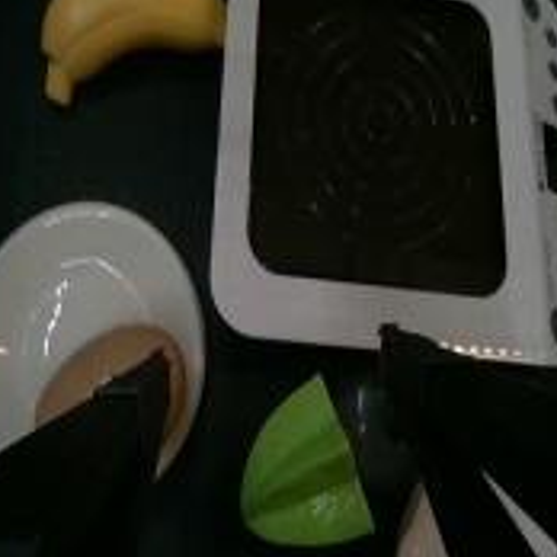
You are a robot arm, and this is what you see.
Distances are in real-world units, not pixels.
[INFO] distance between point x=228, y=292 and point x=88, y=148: 0.092 metres
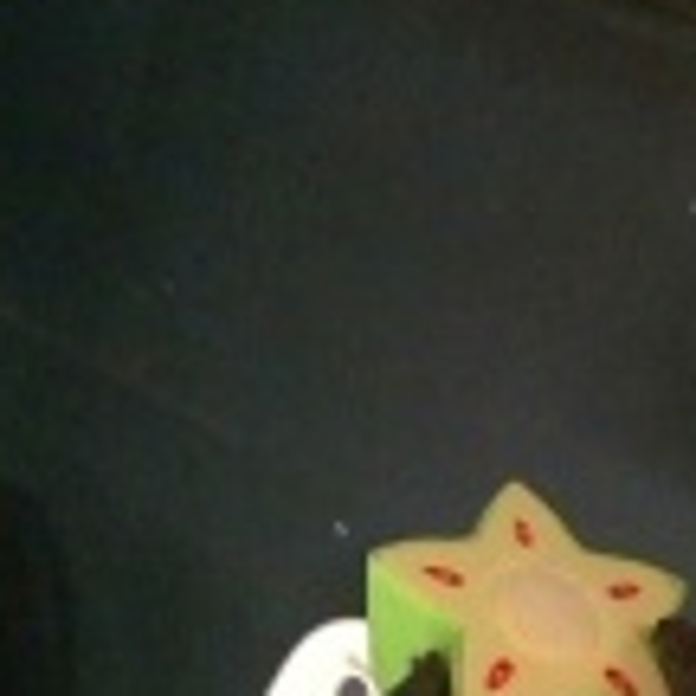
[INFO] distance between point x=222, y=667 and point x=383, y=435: 0.070 metres
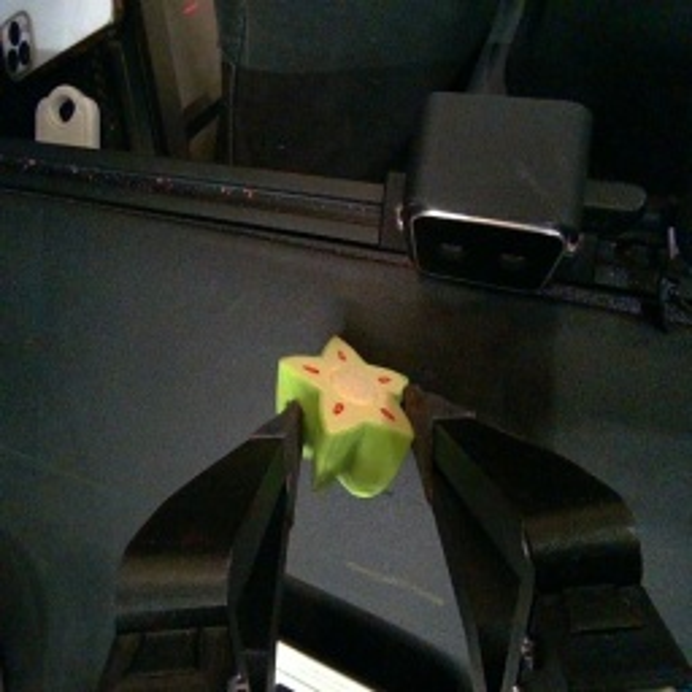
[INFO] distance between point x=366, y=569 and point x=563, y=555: 0.117 metres
